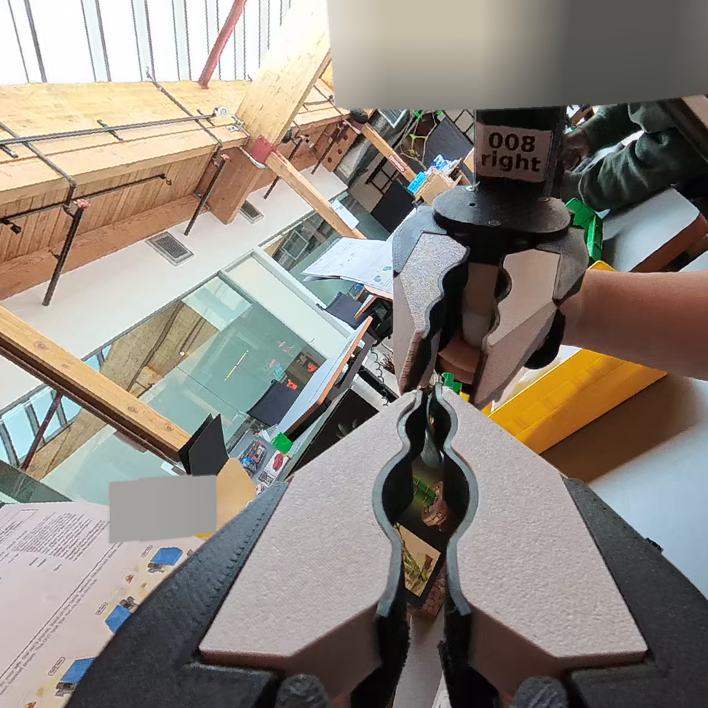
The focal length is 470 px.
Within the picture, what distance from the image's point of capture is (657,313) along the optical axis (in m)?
0.307

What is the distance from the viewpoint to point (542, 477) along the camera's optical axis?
88mm

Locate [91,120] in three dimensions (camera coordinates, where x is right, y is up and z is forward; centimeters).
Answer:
(-226.7, 202.5, 519.8)

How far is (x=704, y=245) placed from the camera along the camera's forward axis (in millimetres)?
743

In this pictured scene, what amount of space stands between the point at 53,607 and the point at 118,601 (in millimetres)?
56

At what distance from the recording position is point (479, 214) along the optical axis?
0.249m

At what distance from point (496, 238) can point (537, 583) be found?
0.203 meters

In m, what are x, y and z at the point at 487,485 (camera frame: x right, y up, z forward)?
(0.027, -0.027, 0.088)

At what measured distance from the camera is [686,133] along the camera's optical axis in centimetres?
58.1

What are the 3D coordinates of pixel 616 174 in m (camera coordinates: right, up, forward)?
(0.525, 0.348, 0.918)

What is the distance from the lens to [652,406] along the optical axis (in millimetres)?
501

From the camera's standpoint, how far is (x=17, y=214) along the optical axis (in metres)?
4.836

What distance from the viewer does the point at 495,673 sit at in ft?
0.201

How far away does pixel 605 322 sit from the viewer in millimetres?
316
